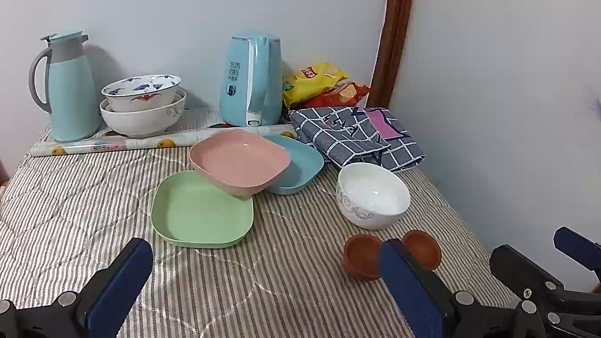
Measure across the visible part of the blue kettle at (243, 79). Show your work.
Real size ~ 12.8 cm
Edges: (223, 79), (282, 80)
Size in the image = sqrt((282 - 223)**2 + (80 - 79)**2) = 59 px
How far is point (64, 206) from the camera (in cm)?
35.3
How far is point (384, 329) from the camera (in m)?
0.257
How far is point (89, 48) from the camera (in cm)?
51.3
